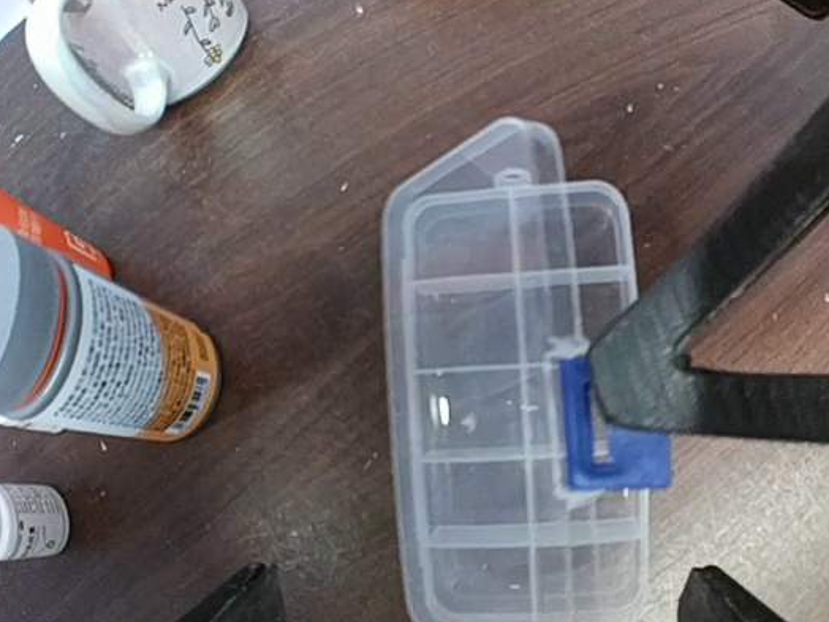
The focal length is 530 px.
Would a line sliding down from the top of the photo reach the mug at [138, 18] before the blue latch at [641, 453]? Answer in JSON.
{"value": "yes"}

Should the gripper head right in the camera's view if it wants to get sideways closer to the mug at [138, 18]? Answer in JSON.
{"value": "no"}

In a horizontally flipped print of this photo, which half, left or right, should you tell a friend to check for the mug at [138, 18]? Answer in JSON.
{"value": "right"}

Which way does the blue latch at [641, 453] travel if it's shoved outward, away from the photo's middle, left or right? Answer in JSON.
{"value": "right"}

